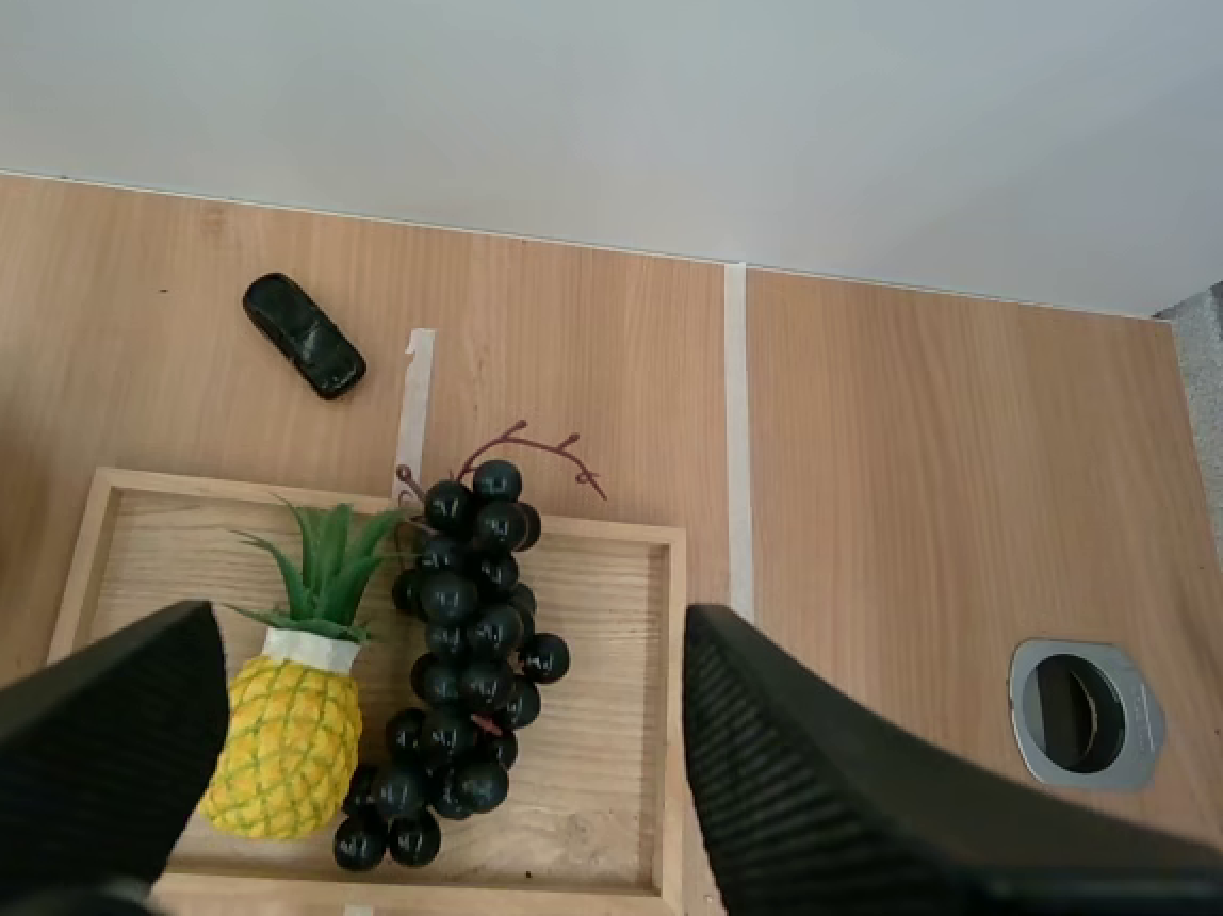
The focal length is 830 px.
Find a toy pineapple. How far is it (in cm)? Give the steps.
Position in the image: (288, 761)
Endpoints: (267, 838), (326, 514)
Apparent size = sqrt((326 - 267)^2 + (838 - 514)^2) = 329 px
Actual size: about 11.7 cm
Distance = focal length * actual size / apparent size = 830 * 11.7 / 329 = 29.5 cm
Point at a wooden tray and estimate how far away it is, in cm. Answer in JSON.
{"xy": [586, 836], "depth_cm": 34.9}
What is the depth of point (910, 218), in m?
0.405
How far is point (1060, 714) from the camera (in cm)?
40.3
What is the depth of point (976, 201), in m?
0.388
